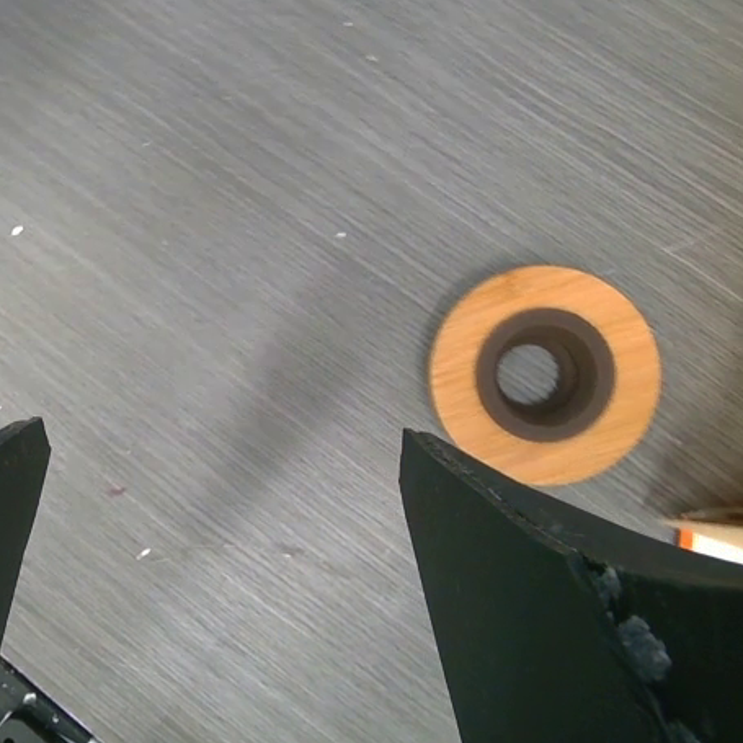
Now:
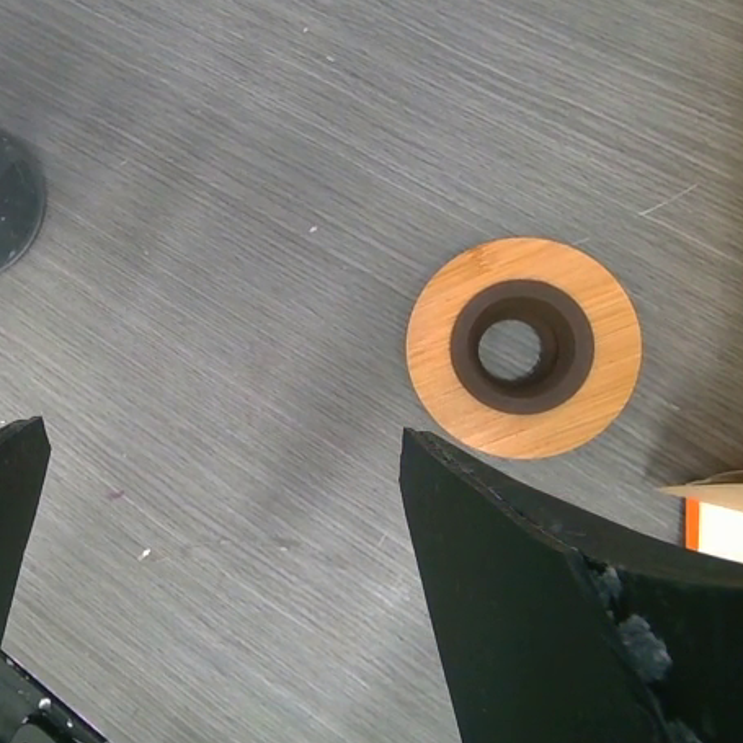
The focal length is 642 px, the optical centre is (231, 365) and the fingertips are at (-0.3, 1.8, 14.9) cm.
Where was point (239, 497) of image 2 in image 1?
[245, 502]
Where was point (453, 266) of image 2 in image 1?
[485, 290]
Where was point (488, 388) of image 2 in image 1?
[508, 412]
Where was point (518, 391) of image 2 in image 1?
[536, 417]
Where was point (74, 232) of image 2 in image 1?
[87, 214]
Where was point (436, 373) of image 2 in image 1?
[459, 395]
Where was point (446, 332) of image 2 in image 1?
[472, 355]
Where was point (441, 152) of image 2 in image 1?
[477, 169]
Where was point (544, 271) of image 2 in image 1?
[573, 302]
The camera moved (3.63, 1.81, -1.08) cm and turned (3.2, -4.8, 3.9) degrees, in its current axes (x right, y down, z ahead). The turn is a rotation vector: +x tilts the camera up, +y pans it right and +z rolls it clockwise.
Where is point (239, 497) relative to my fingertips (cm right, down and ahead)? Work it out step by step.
Match in image 1: (245, 502)
Lens distortion: small
With the camera's turn undone = (245, 502) rotated by (-3.2, 4.8, -3.9) degrees = (310, 538)
Shift in x = 310 − 239 = 71 px
Pixels from centre = 310 − 231 = 79 px
Depth = (focal length × move right − pixels from centre × move ahead) ÷ shift = (642 × 3.63 − 79 × (-1.08)) ÷ 71 = (2330.46 − (-85.32)) ÷ 71 = 2415.78 ÷ 71 = 34.0 cm
Right of the camera = (x − centre x) × depth ÷ focal length = (239 − 231) × 34.0 ÷ 642 = 0.4 cm
Down from the camera = (y − centre y) × depth ÷ focal length = (497 − 365) × 34.0 ÷ 642 = 7.0 cm
From the fingertips = (right, down, depth) − fingertips = (0.4, 7.0, 34.0) − (-0.3, 1.8, 14.9) = (0.7, 5.2, 19.1) cm
If I closed now, would that point be between the fingertips? no
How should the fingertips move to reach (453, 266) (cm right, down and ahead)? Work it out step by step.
Match in image 1: (485, 290)
Lens distortion: small
With the camera's turn undone = (485, 290) rotated by (-3.2, 4.8, -3.9) degrees = (543, 305)
Shift in x = 543 − 453 = 90 px
Pixels from centre = 543 − 231 = 312 px
Depth = (focal length × move right − pixels from centre × move ahead) ÷ shift = (642 × 3.63 − 312 × (-1.08)) ÷ 90 = (2330.46 − (-336.96)) ÷ 90 = 2667.42 ÷ 90 = 29.6 cm
Right of the camera = (x − centre x) × depth ÷ focal length = (453 − 231) × 29.6 ÷ 642 = 10.2 cm
Down from the camera = (y − centre y) × depth ÷ focal length = (266 − 365) × 29.6 ÷ 642 = -4.6 cm
From the fingertips = (right, down, depth) − fingertips = (10.2, -4.6, 29.6) − (-0.3, 1.8, 14.9) = (10.5, -6.4, 14.7) cm
If I closed now, would that point be between the fingertips? no
